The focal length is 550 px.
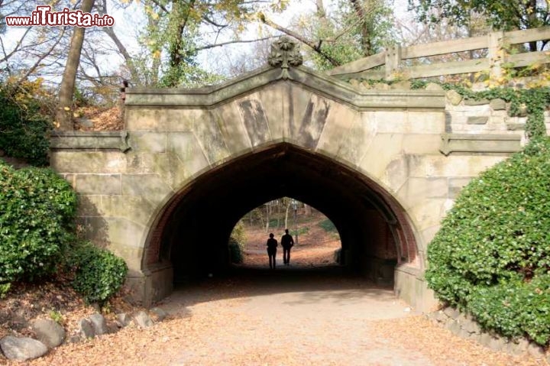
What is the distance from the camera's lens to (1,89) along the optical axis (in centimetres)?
973

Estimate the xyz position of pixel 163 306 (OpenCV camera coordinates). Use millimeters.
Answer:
(-2055, 2259, 10156)

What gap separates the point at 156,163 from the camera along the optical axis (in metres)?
9.35

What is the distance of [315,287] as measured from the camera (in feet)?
44.7

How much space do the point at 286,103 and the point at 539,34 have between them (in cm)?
615

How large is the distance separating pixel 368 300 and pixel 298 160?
134 inches

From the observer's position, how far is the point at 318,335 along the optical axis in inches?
321

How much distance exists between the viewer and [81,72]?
18016 mm

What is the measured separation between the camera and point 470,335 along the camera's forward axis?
7695mm

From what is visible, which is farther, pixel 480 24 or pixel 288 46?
pixel 480 24

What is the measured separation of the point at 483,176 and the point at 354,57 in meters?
10.6

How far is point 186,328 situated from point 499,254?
4669mm

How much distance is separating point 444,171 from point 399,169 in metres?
0.77

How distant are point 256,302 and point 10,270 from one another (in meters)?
5.52

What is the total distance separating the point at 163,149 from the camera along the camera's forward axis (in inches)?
368

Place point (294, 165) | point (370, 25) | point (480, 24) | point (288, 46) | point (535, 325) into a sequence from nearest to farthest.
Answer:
1. point (535, 325)
2. point (288, 46)
3. point (294, 165)
4. point (370, 25)
5. point (480, 24)

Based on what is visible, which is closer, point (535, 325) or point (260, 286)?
point (535, 325)

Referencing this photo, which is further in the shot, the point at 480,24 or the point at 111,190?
the point at 480,24

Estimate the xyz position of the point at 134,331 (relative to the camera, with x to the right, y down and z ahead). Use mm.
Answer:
(-2027, 2142, 7953)

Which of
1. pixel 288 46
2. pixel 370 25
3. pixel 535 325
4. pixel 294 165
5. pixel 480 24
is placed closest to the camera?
pixel 535 325

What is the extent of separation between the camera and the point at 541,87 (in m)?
11.2

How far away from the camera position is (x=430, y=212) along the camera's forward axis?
9.49 m

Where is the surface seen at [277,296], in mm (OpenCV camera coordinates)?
(58, 2472, 12008)
